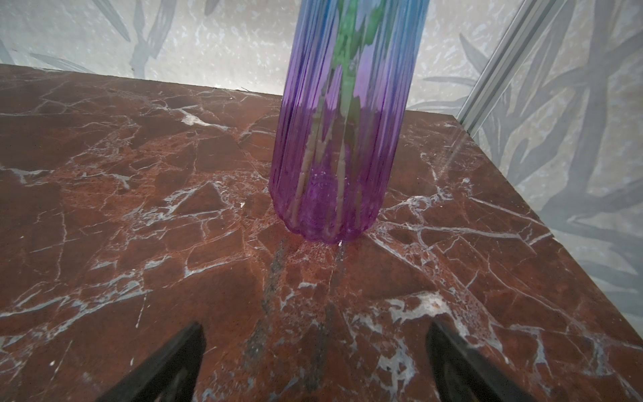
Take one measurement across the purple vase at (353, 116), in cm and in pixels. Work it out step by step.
Real span ≈ 8.3 cm
Edge pixels: (282, 101), (401, 127)
Span in pixels = sqrt((401 - 282)^2 + (127 - 101)^2) = 122 px
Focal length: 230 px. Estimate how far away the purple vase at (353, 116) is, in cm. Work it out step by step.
Depth = focal length * real span / span in pixels = 230 * 8.3 / 122 = 15.6 cm
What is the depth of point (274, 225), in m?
0.21
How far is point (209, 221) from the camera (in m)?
0.21
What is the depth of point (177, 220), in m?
0.20
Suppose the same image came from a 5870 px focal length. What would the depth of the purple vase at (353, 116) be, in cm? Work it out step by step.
Depth = focal length * real span / span in pixels = 5870 * 8.3 / 122 = 399.4 cm
